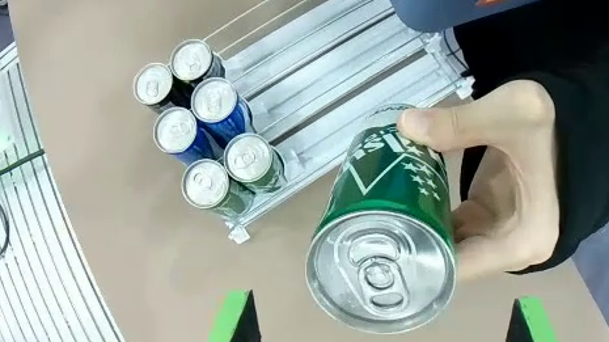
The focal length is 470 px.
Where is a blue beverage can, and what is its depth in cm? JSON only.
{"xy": [220, 109], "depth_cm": 48.3}
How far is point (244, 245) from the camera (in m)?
0.599
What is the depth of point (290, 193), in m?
0.605
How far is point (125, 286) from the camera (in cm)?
58.4
